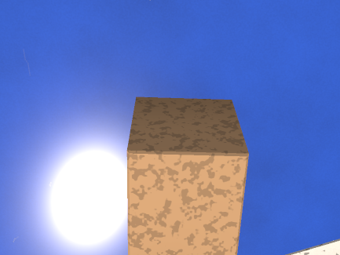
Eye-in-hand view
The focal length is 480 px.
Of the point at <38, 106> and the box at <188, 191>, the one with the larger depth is the point at <38, 106>.
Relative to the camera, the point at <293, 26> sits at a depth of 201 millimetres.
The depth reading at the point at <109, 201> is 239 millimetres.
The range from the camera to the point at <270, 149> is 226 millimetres.
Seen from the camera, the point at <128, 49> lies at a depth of 205 millimetres.
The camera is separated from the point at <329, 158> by 229 millimetres.
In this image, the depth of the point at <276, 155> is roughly 228 millimetres.
